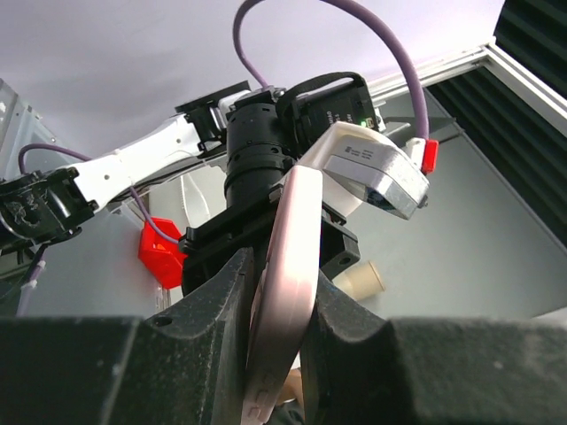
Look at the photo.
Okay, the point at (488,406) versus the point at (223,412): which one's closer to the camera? The point at (488,406)
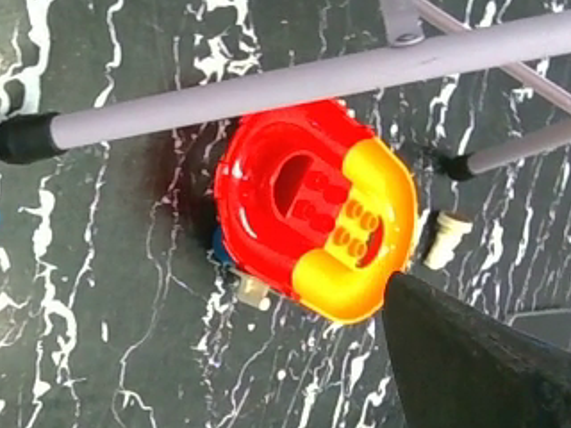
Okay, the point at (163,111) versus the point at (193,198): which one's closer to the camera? The point at (163,111)
